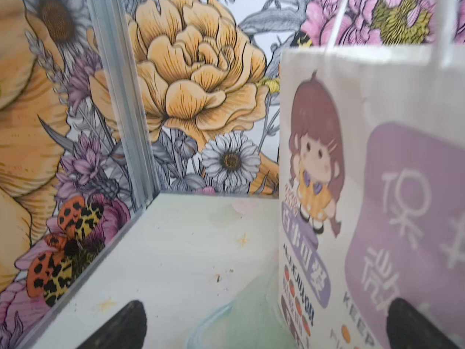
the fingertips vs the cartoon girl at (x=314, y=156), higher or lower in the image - lower
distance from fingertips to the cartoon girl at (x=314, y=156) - 3.6 inches
